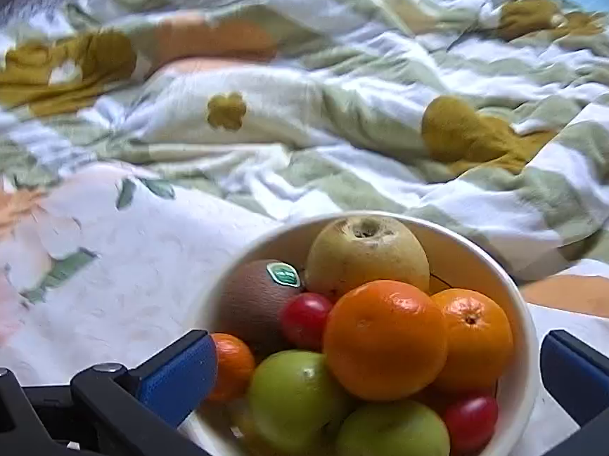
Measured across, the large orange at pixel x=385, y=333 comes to 5.6 centimetres.
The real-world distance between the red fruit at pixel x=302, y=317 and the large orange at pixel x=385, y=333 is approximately 5.5 centimetres.
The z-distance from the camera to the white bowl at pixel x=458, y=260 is 32.5 centimetres.
